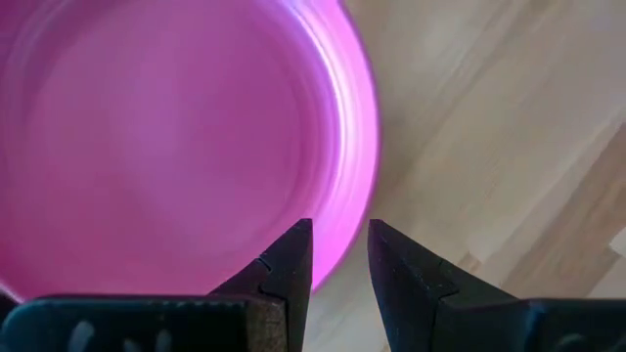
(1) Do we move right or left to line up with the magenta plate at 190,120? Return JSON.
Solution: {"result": "left"}
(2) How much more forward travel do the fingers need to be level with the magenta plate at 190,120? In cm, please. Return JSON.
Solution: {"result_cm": 5.8}
